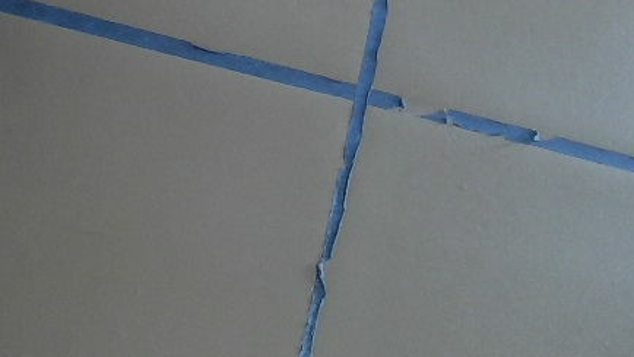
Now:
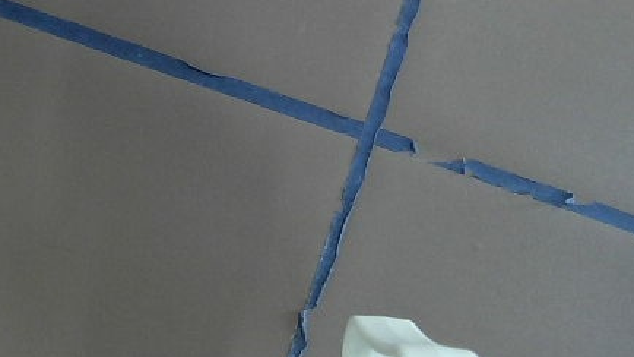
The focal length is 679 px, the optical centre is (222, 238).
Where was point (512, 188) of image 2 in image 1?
[487, 131]
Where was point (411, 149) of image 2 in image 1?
[399, 105]
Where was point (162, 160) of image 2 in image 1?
[178, 138]
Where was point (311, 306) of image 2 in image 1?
[326, 258]
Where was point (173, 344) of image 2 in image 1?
[206, 309]
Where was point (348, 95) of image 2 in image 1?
[340, 60]
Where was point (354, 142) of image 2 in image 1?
[349, 104]
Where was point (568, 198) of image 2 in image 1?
[534, 135]
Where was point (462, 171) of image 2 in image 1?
[444, 121]
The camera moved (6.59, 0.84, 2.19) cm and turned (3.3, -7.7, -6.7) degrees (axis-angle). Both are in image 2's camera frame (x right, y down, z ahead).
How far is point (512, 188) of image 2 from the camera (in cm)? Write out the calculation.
Match in image 1: (487, 131)
Lens distortion: small
Corrected for the turn = (487, 131) rotated by (-3.3, 7.7, 6.7) degrees = (606, 204)
Shift in x = 606 - 512 = 94 px
Pixels from centre = 606 - 222 = 384 px
Depth = (focal length × move right - pixels from centre × move ahead) / shift = (679 × 6.59 - 384 × 2.19) / 94 = (4474.61 - 840.96) / 94 = 3633.65 / 94 = 38.7 cm
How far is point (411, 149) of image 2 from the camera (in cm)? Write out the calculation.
Match in image 1: (399, 105)
Lens distortion: small
Corrected for the turn = (399, 105) rotated by (-3.3, 7.7, 6.7) degrees = (511, 168)
Shift in x = 511 - 411 = 100 px
Pixels from centre = 511 - 222 = 289 px
Depth = (focal length × move right - pixels from centre × move ahead) / shift = (679 × 6.59 - 289 × 2.19) / 100 = (4474.61 - 632.91) / 100 = 3841.7 / 100 = 38.4 cm
